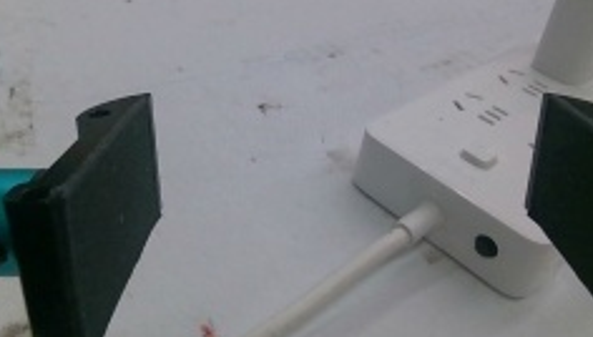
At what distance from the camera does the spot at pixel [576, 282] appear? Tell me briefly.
Depth: 217 millimeters.

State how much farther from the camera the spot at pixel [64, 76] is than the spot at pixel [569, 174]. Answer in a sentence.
It's 195 millimeters farther away.

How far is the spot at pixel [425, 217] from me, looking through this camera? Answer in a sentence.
It's 210 millimeters away.

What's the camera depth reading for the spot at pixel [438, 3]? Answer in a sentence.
Its depth is about 424 millimeters.

